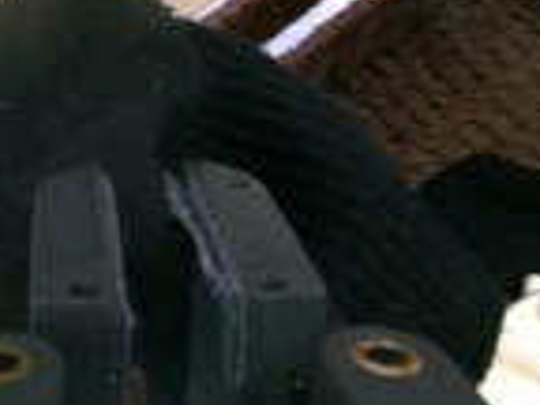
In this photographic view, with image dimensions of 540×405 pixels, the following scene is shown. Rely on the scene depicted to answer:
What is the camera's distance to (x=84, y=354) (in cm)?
7.5

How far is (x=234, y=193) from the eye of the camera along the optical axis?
102 millimetres

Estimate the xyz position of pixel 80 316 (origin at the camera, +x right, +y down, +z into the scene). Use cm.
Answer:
(-1.8, 1.1, 7.5)

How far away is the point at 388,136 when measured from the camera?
363 millimetres

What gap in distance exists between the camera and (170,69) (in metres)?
0.131

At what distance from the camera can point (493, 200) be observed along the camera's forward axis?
0.344m

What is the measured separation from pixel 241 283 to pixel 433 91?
1.001ft

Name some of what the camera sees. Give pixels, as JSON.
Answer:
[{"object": "black sock", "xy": [103, 73]}]

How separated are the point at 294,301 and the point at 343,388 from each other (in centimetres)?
1.0

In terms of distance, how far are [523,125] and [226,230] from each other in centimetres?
30.0

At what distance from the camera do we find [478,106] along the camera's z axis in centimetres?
37.2

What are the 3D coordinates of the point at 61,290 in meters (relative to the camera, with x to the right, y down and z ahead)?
(-0.020, 0.008, 0.076)

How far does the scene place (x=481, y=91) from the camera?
37.3 centimetres

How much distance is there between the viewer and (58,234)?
0.088 metres

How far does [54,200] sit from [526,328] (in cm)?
24.0
